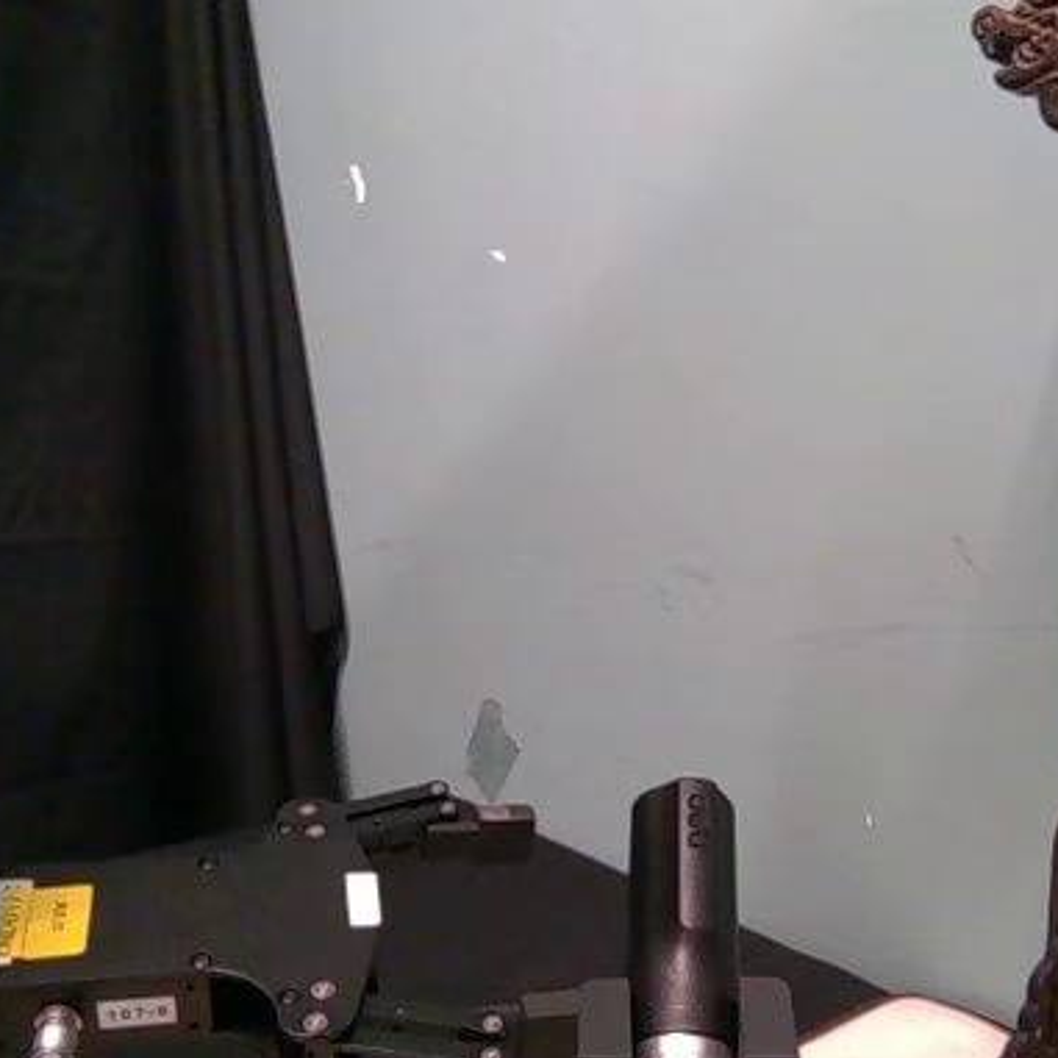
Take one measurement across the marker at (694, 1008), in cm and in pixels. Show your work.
Actual size ≈ 1.5 cm
Endpoints: (631, 1008), (737, 1008)
Apparent size = 737 − 631 = 106 px
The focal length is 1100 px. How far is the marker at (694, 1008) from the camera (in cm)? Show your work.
Distance = focal length × actual size / apparent size = 1100 × 1.5 / 106 = 15.6 cm
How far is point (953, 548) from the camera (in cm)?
46.2
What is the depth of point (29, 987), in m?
0.255
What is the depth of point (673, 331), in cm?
57.9
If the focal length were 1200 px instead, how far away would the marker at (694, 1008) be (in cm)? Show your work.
Distance = focal length × actual size / apparent size = 1200 × 1.5 / 106 = 17.0 cm
